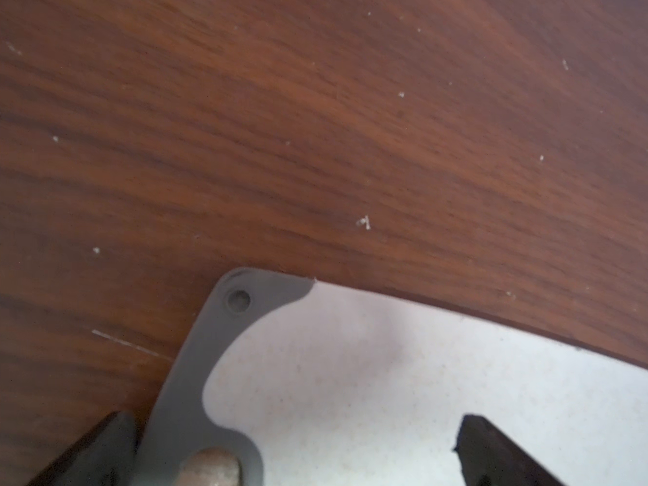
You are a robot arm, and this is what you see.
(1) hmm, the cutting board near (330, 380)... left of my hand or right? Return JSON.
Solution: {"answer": "right"}
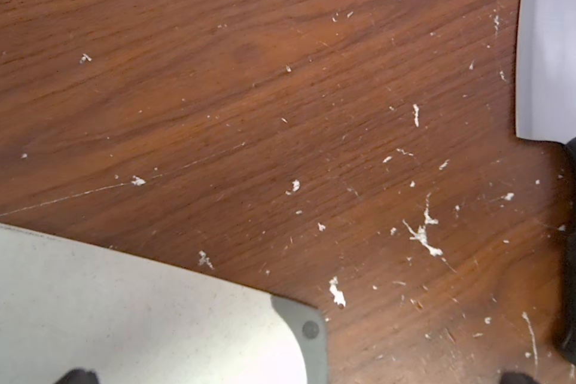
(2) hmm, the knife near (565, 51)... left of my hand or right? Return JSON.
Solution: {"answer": "right"}
